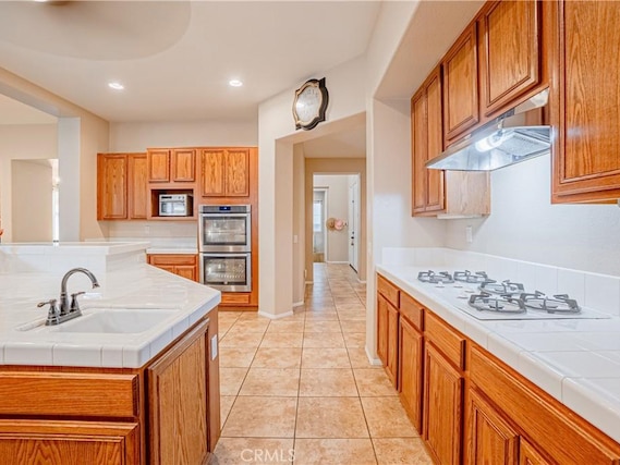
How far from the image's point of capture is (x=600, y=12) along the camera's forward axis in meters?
0.93

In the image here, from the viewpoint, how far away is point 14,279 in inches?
83.0

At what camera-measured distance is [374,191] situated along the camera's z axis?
2746 millimetres

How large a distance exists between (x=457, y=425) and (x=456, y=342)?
0.33 meters

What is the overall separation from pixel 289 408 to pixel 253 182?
312 cm

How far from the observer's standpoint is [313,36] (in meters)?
2.81

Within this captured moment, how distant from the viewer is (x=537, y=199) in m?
1.72

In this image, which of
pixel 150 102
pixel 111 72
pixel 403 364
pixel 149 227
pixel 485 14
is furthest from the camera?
pixel 149 227

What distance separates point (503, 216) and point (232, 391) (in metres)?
2.25

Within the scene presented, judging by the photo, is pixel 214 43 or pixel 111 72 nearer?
pixel 214 43

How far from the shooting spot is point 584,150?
99 cm

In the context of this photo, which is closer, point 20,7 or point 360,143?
point 20,7

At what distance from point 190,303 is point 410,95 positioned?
2.35m

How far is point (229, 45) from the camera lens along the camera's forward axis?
296cm

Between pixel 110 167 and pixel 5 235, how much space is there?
7.65ft

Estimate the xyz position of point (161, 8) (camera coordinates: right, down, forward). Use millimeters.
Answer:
(-1122, -1700, 2441)

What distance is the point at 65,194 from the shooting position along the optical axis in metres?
4.51

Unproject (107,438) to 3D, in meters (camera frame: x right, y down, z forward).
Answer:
(-0.61, 0.62, 0.97)

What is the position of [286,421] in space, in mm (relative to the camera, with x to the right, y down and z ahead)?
(-151, 1195, 2022)

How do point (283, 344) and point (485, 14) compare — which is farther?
point (283, 344)

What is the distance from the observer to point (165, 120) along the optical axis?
200 inches

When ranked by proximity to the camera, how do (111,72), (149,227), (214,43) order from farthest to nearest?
(149,227) → (111,72) → (214,43)

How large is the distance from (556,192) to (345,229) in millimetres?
8754
